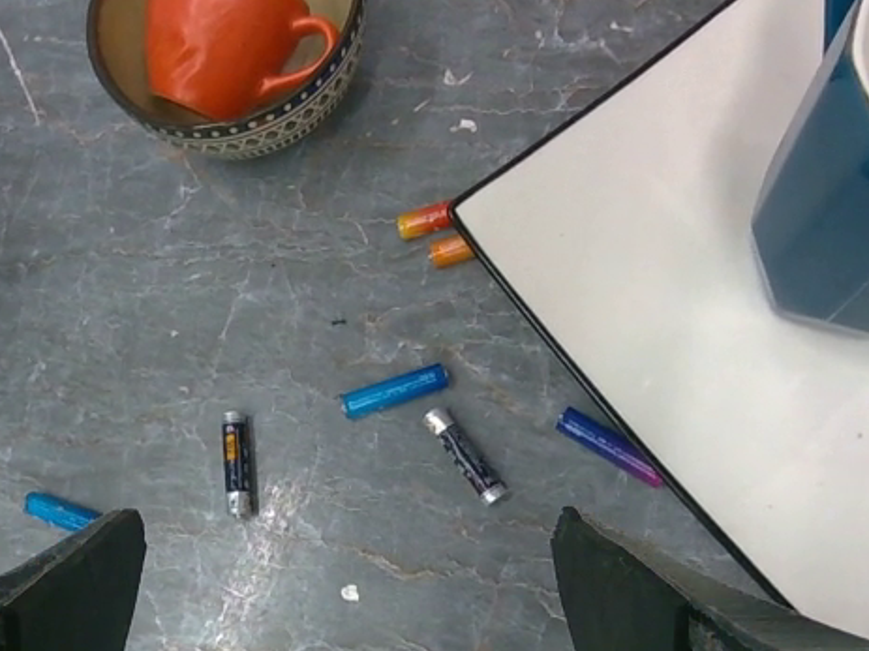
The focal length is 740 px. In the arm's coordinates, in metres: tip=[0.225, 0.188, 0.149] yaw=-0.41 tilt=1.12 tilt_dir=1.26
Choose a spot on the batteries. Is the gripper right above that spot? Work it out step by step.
Batteries: at (239, 464)
Where the gripper would land: (421, 562)
Offset right in the image ≈ -0.071 m
Offset up in the image ≈ 0.040 m
Image right, in the arm's axes = (cos(yaw), sin(yaw)) = (cos(-0.41), sin(-0.41)) = (0.917, -0.399)
Image up, in the arm's axes = (-sin(yaw), cos(yaw)) = (0.399, 0.917)
Move = offset right × image right + offset up × image up = -0.071 × (0.917, -0.399) + 0.040 × (0.399, 0.917) = (-0.049, 0.065) m
New position = tip + move = (0.225, 0.188) + (-0.049, 0.065) = (0.176, 0.253) m
Distance to move = √((-0.049)² + 0.065²) = 0.081 m
Lined up (within 0.02 m)? 0.081 ≥ 0.02, so no
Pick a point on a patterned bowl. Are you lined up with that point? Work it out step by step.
Patterned bowl: at (228, 132)
Where the gripper would land: (421, 562)
Offset right in the image ≈ -0.060 m
Offset up in the image ≈ 0.155 m
Image right, in the arm's axes = (cos(yaw), sin(yaw)) = (cos(-0.41), sin(-0.41)) = (0.917, -0.399)
Image up, in the arm's axes = (-sin(yaw), cos(yaw)) = (0.399, 0.917)
Move = offset right × image right + offset up × image up = -0.060 × (0.917, -0.399) + 0.155 × (0.399, 0.917) = (0.007, 0.166) m
New position = tip + move = (0.225, 0.188) + (0.007, 0.166) = (0.232, 0.354) m
Distance to move = √(0.007² + 0.166²) = 0.166 m
Lined up (within 0.02 m)? 0.166 ≥ 0.02, so no
